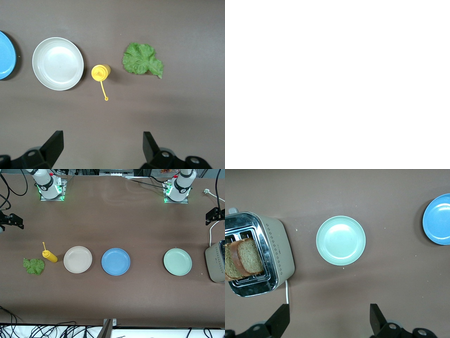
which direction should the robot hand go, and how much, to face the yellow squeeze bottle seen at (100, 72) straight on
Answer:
2.3 cm to the left; 7.0 cm up
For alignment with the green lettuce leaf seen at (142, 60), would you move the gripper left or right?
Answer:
right
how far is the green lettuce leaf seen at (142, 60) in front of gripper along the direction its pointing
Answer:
around 35.3 cm
